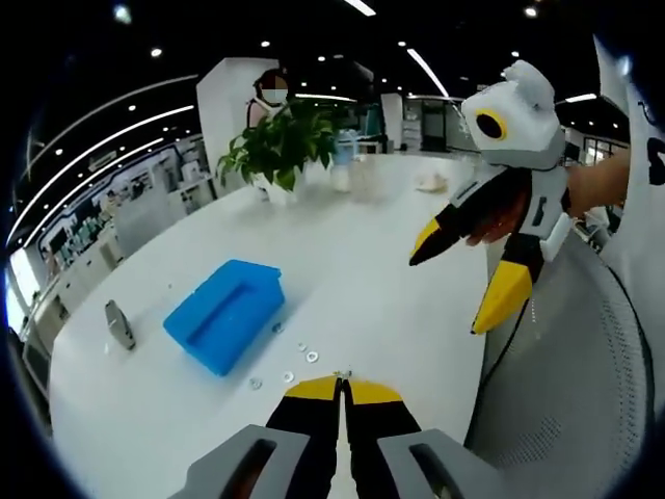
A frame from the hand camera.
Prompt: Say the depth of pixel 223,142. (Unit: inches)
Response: Approx. 94.6in.

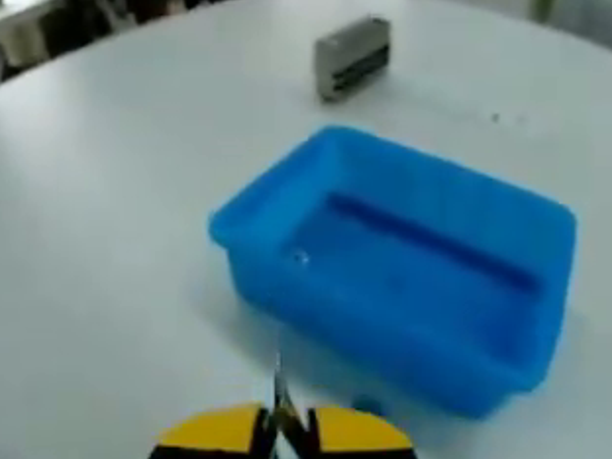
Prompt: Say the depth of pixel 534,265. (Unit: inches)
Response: Approx. 9.0in.

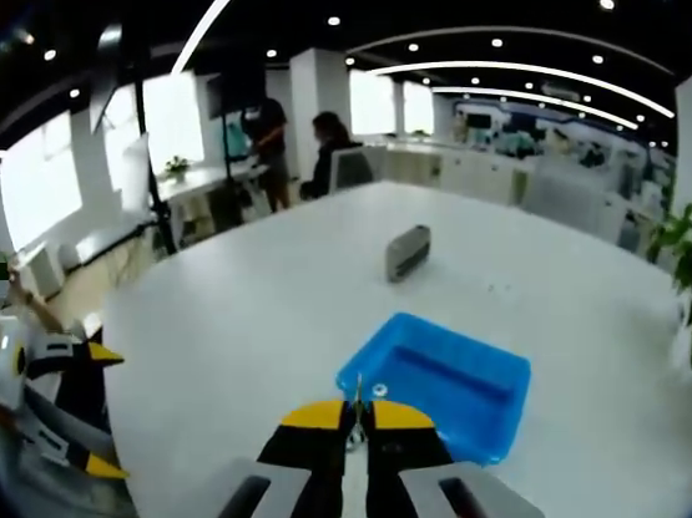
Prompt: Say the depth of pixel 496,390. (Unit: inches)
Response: Approx. 9.2in.

